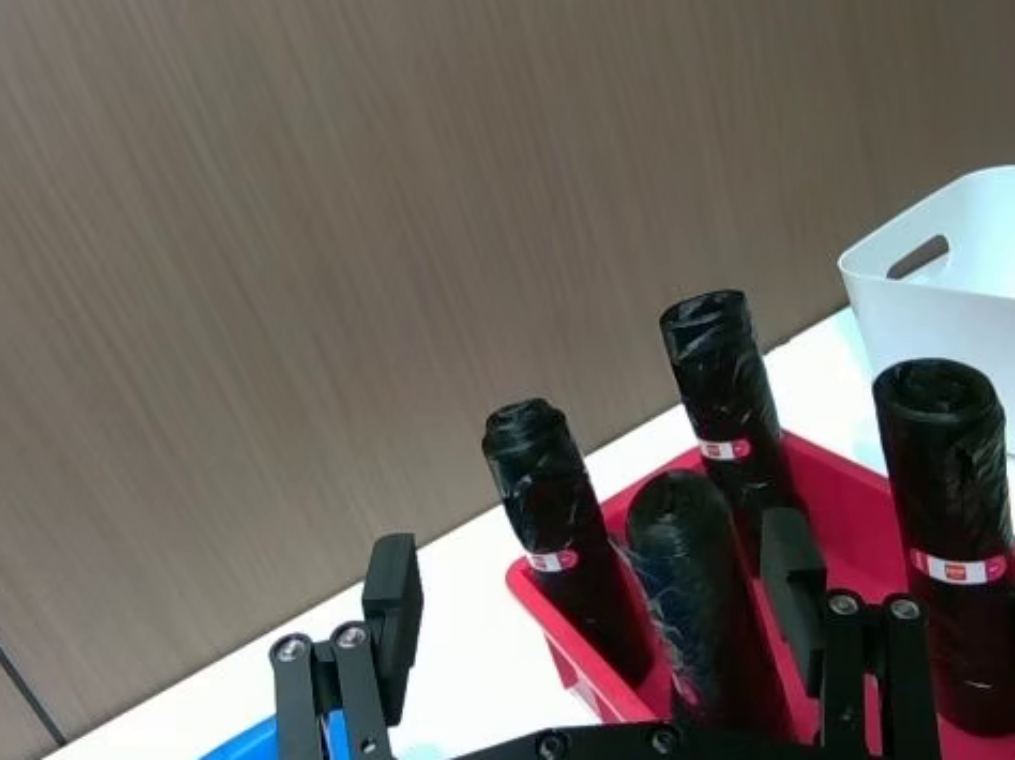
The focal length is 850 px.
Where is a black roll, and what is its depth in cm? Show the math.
Position in the image: (941, 414)
Endpoints: (906, 559), (1010, 535)
Span in the image = √((1010 - 906)² + (559 - 535)²) = 107 px
Real span ≈ 3.9 cm
Depth = focal length · real span / span in the image = 850 · 3.9 / 107 = 31.0 cm
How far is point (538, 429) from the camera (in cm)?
38.6
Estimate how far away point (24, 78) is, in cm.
44.8
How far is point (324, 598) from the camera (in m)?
0.58
